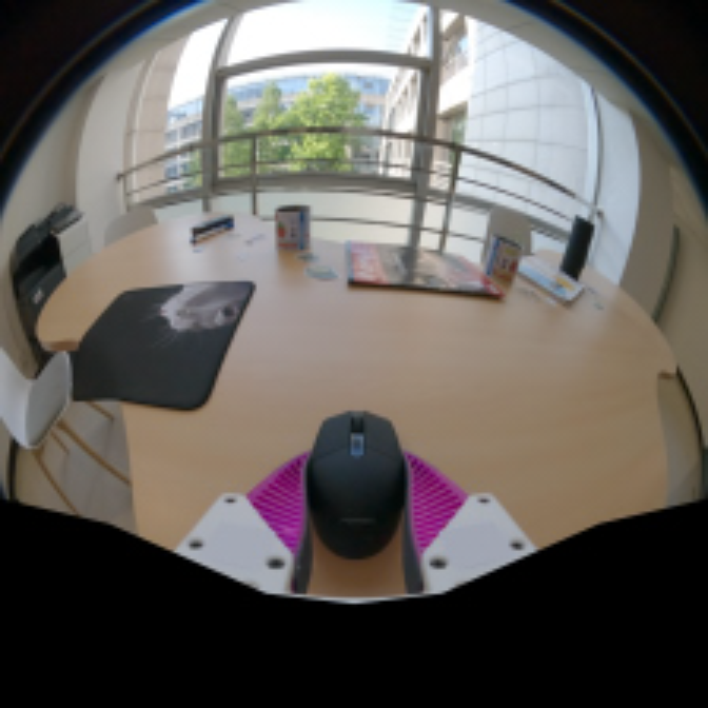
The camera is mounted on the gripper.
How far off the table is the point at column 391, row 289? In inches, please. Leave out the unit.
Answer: 0.0
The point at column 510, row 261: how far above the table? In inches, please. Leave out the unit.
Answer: 1.9
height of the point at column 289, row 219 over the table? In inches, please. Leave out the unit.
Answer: 2.6
